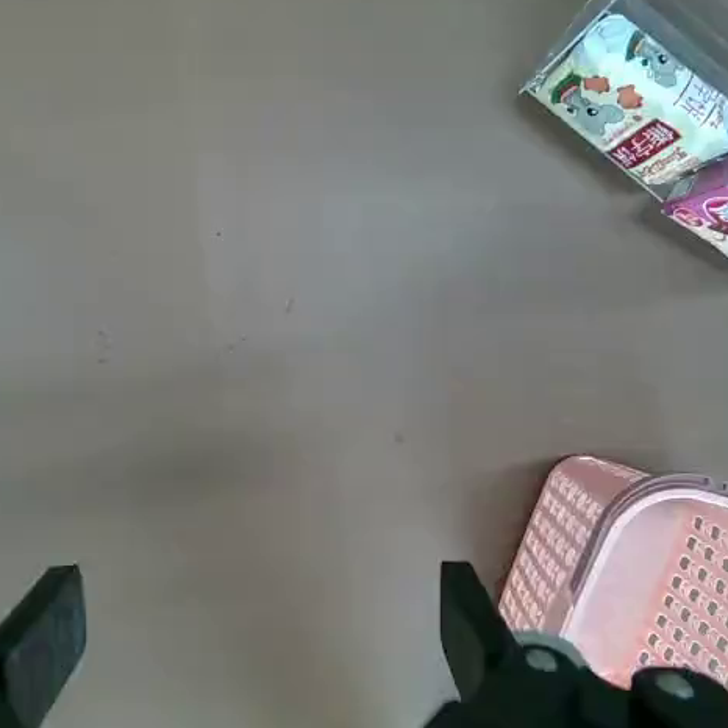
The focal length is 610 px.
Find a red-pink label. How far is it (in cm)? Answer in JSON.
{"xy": [658, 135], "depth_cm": 49.7}
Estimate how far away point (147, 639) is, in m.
0.651
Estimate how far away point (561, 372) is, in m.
0.619
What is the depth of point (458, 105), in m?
0.586
